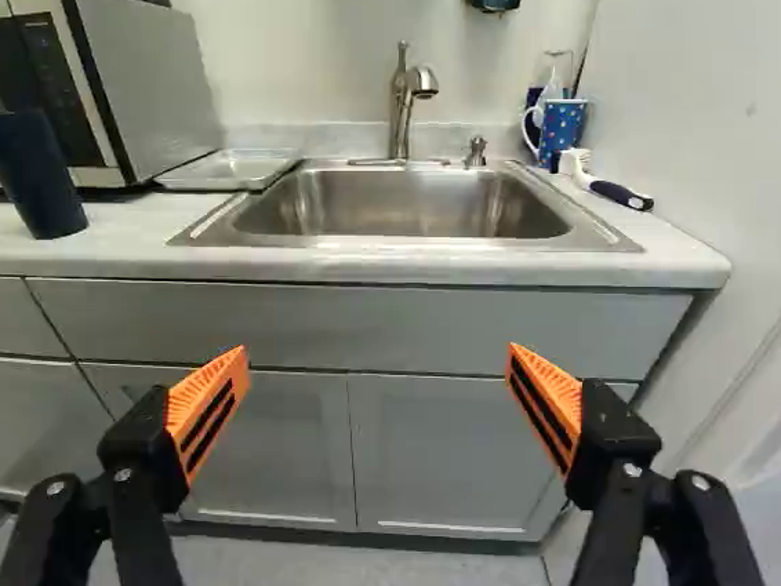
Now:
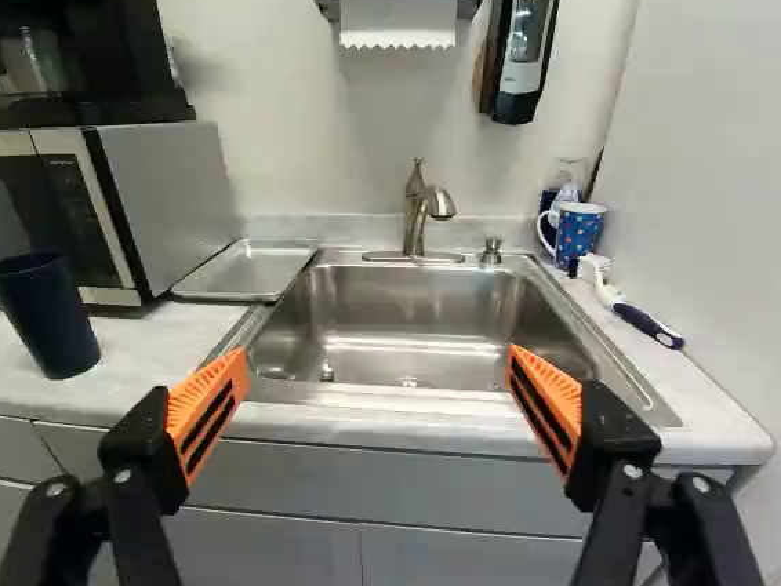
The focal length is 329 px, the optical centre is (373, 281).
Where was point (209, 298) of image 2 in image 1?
[193, 188]
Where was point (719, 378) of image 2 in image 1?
[684, 225]
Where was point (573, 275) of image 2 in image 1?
[555, 170]
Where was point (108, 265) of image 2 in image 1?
[89, 143]
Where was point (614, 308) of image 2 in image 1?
[592, 187]
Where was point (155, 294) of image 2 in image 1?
[139, 179]
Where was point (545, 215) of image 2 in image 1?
[530, 112]
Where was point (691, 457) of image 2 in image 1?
[651, 278]
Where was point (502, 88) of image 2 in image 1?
out of view
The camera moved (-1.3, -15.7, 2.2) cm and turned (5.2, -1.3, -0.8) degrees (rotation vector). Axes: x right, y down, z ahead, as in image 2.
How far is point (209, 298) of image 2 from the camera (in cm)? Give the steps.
Match in image 1: (193, 188)
Lens distortion: small
Corrected for the turn = (193, 188) rotated by (-5.2, 1.3, 0.8) degrees = (207, 218)
Disparity in y = 218 - 298 = -80 px
Pixels from centre = 218 - 281 = -63 px
Depth = (focal length × move down - pixels from centre × move ahead) / disparity = (329 × (-15.7) - (-63) × 2.2) / (-80) = (-5165.3 - (-138.6)) / (-80) = -5026.7 / (-80) = 62.8 cm
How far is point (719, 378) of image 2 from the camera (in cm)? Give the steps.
Match in image 1: (684, 225)
Lens distortion: too large to triangulate
Estimated depth ≈ 41.5 cm
